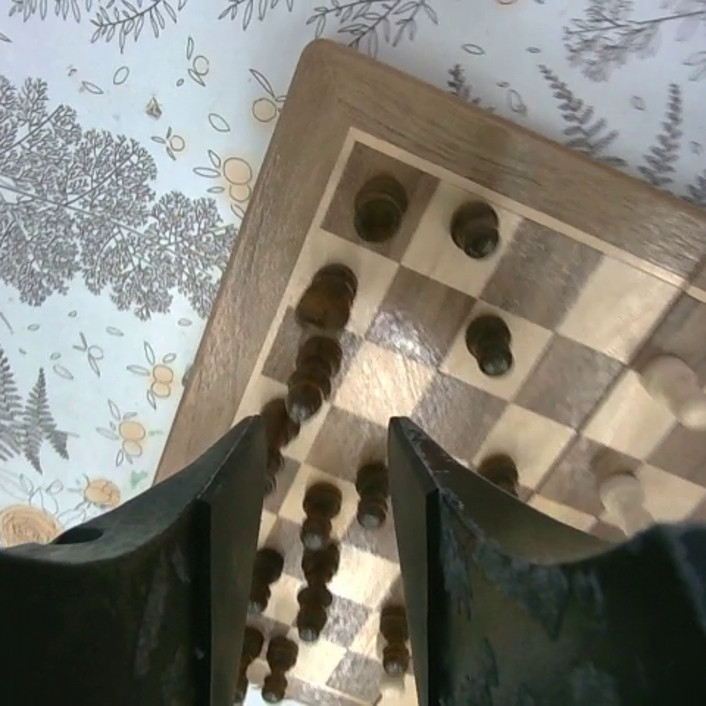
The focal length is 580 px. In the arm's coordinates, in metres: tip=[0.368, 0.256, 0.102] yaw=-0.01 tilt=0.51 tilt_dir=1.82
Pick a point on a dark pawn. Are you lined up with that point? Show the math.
Dark pawn: pixel (489, 337)
Spot straight below the gripper: (350, 344)
Gap right in the picture ≈ 0.047 m
Gap up in the picture ≈ 0.009 m
Picture right, in the arm's axes = (cos(yaw), sin(yaw)) = (cos(-0.01), sin(-0.01)) = (1.000, -0.010)
Picture up, in the arm's axes = (-sin(yaw), cos(yaw)) = (0.010, 1.000)
Move = gap right × picture right + gap up × picture up = 0.047 × (1.000, -0.010) + 0.009 × (0.010, 1.000) = (0.047, 0.009) m
New position = tip + move = (0.368, 0.256) + (0.047, 0.009) = (0.415, 0.265) m
Distance to move = √(0.047² + 0.009²) = 0.048 m
Lined up (within 0.02 m)? 0.048 ≥ 0.02, so no
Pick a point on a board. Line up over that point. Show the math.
Board: pixel (609, 275)
Spot straight below the gripper: (350, 344)
Gap right in the picture ≈ 0.086 m
Gap up in the picture ≈ 0.029 m
Picture right, in the arm's axes = (cos(yaw), sin(yaw)) = (cos(-0.01), sin(-0.01)) = (1.000, -0.010)
Picture up, in the arm's axes = (-sin(yaw), cos(yaw)) = (0.010, 1.000)
Move = gap right × picture right + gap up × picture up = 0.086 × (1.000, -0.010) + 0.029 × (0.010, 1.000) = (0.086, 0.028) m
New position = tip + move = (0.368, 0.256) + (0.086, 0.028) = (0.454, 0.284) m
Distance to move = √(0.086² + 0.028²) = 0.090 m
Lined up already (within 0.02 m)? 0.090 ≥ 0.02, so no
